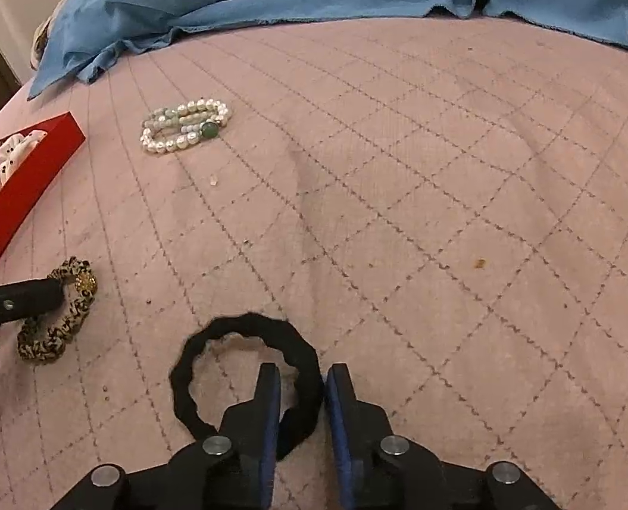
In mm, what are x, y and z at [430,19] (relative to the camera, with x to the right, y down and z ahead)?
(127, -255, 321)

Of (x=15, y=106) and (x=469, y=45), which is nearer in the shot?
(x=469, y=45)

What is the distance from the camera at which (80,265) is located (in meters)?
0.185

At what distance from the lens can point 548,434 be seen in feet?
0.311

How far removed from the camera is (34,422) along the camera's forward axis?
0.127 m

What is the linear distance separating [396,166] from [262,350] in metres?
0.118

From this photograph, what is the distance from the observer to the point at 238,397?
0.416ft

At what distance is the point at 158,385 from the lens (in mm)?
135

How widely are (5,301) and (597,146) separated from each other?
339mm

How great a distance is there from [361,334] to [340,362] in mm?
14

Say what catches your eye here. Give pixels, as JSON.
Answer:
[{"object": "black hair tie", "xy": [239, 374]}]

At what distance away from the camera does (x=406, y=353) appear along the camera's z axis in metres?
0.127

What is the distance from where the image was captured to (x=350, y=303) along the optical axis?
0.144 meters

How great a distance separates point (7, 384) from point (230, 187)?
0.584ft

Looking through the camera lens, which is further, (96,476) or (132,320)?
(132,320)

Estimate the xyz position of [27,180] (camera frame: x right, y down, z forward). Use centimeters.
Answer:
(-24.9, -7.1, 24.3)

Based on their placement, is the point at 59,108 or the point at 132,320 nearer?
the point at 132,320

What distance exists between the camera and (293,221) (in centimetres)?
17.7
